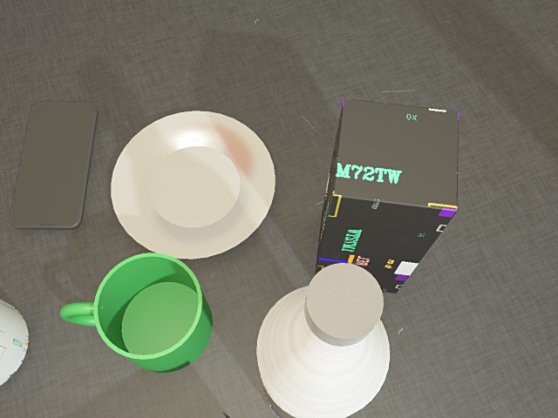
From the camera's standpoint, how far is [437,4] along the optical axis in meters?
0.67

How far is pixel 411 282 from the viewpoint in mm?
537

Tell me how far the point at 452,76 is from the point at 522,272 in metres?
0.23

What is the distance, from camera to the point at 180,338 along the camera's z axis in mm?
513

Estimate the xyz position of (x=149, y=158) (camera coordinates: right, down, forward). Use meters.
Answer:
(-0.129, -0.050, 0.577)

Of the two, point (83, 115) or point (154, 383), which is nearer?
point (154, 383)

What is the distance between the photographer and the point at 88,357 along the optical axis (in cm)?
51.0

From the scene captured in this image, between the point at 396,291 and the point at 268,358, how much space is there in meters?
0.24

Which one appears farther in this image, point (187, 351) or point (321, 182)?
point (321, 182)

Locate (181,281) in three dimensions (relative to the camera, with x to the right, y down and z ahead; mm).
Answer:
(-88, 66, 522)

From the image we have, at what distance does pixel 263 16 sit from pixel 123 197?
0.27 metres

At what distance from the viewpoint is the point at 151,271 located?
49.8 centimetres

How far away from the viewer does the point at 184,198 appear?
0.57m

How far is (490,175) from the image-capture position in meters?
0.58

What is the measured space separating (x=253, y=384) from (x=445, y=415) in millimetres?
166

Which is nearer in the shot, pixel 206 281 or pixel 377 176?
pixel 377 176

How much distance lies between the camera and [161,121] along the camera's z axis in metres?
0.59
